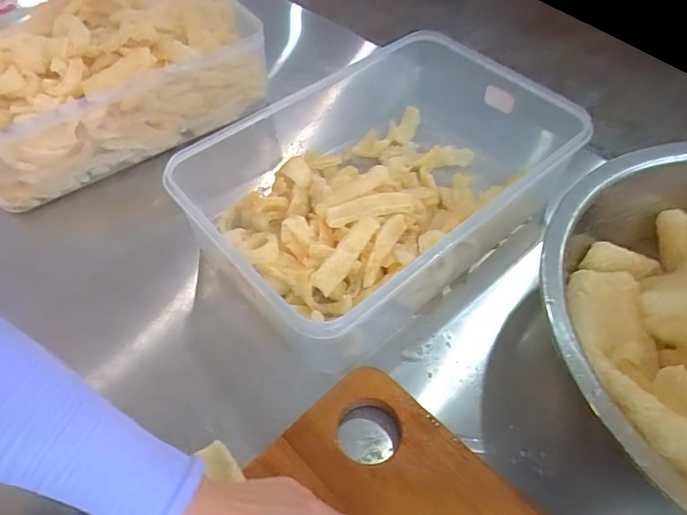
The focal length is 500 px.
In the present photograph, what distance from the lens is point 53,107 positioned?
20.66 inches

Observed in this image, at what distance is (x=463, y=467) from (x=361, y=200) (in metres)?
0.254

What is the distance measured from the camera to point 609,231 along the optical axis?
485 mm

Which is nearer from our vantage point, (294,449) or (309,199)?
(294,449)

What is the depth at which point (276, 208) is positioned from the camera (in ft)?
1.681

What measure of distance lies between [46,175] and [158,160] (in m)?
0.121

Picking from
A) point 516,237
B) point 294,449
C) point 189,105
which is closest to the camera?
point 294,449

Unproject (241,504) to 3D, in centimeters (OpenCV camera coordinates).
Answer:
(-5.9, 14.3, 29.1)

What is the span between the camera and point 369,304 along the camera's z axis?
1.213ft

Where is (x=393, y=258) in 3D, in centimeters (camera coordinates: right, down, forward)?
(4.6, 0.1, 46.5)

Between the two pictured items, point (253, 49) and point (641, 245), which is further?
point (253, 49)

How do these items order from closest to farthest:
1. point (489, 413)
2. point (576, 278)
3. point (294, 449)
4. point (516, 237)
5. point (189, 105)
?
point (294, 449) < point (576, 278) < point (489, 413) < point (516, 237) < point (189, 105)

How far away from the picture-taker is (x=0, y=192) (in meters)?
0.540

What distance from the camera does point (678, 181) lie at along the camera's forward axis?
0.469 meters

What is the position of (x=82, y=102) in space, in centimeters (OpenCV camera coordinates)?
(-27.1, -16.1, 52.2)

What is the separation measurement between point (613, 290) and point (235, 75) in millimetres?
462

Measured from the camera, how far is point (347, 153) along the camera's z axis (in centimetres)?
58.8

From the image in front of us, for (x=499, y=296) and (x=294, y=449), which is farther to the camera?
(x=499, y=296)

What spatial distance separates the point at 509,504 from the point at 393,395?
0.113 meters

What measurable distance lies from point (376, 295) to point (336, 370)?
99 mm

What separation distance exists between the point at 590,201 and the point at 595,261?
62 mm

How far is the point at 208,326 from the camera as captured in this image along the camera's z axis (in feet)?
1.561

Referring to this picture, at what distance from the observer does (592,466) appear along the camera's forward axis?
471 mm
